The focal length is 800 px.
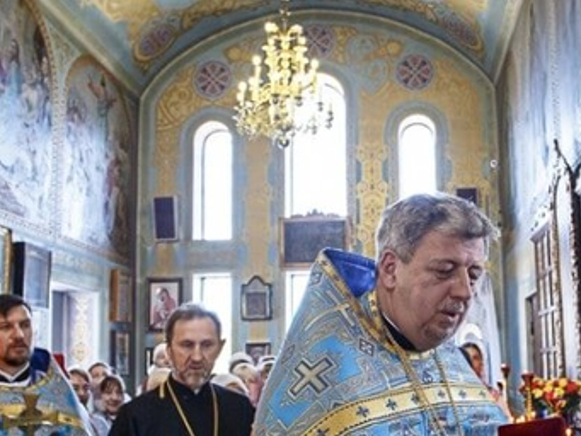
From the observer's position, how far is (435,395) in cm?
215

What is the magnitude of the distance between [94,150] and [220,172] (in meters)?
3.03

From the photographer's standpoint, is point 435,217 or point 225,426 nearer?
point 435,217

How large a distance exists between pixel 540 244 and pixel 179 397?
28.4 feet

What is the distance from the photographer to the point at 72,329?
15.0 metres

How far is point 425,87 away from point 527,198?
5047 millimetres

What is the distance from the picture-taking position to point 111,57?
1599 cm

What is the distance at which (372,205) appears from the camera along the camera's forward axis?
54.6ft

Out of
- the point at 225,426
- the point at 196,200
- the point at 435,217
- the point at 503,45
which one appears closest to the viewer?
the point at 435,217

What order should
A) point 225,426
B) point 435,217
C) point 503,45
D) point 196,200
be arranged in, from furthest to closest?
point 196,200 → point 503,45 → point 225,426 → point 435,217

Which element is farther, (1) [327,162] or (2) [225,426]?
(1) [327,162]

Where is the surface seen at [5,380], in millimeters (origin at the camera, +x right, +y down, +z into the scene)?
(-1191, 709, 3645)

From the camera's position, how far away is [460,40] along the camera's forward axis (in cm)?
1626

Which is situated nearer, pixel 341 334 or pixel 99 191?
pixel 341 334

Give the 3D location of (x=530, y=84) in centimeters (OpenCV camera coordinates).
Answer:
(365, -203, 1196)

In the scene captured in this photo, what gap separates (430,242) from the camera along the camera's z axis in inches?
83.7

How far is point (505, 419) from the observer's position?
239cm

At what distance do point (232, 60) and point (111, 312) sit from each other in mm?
5859

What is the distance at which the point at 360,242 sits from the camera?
53.7 feet

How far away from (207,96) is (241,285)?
4037 millimetres

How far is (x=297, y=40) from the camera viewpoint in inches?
499

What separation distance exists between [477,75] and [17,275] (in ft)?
32.5

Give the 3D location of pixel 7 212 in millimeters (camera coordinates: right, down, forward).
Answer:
(-3758, -31, 11850)
